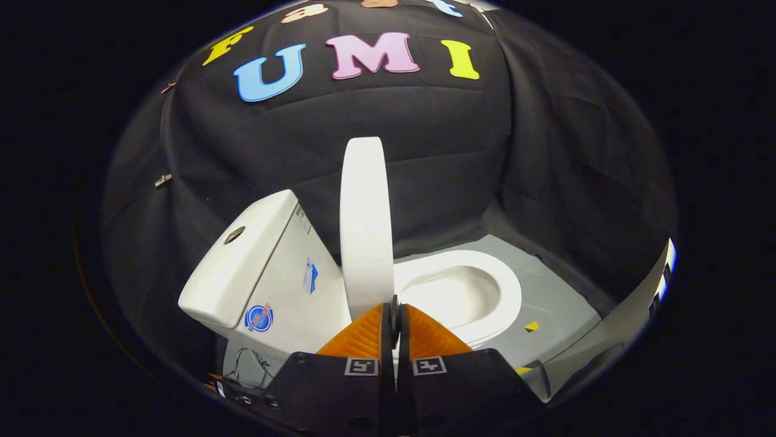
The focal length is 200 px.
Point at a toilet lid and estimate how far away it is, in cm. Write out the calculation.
Location: (365, 210)
Opposite edges: (340, 229), (390, 227)
Size in the image = √((390 - 340)² + (229 - 227)²) = 50 px
Actual size ≈ 3.4 cm
Distance = focal length · actual size / size in the image = 200 · 3.4 / 50 = 13.6 cm
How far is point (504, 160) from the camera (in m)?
0.923
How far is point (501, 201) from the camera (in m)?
1.110
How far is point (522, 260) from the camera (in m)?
0.969
